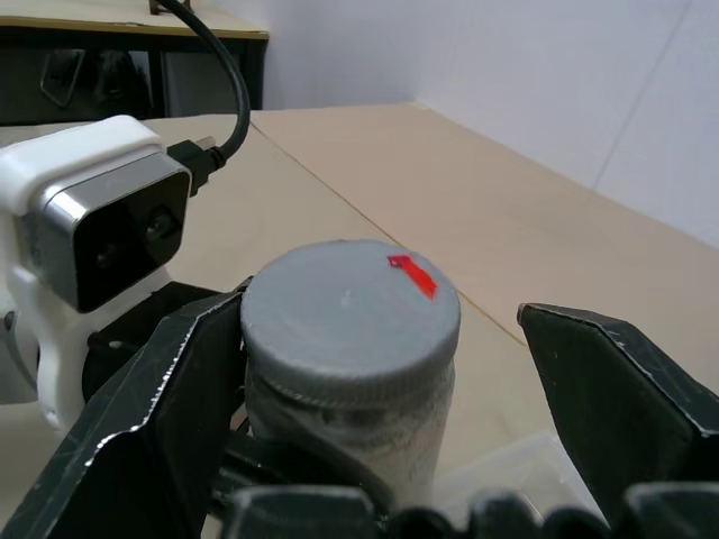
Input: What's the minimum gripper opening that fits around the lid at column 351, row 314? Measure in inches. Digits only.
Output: 1.8
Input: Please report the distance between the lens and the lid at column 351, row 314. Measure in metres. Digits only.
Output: 0.092
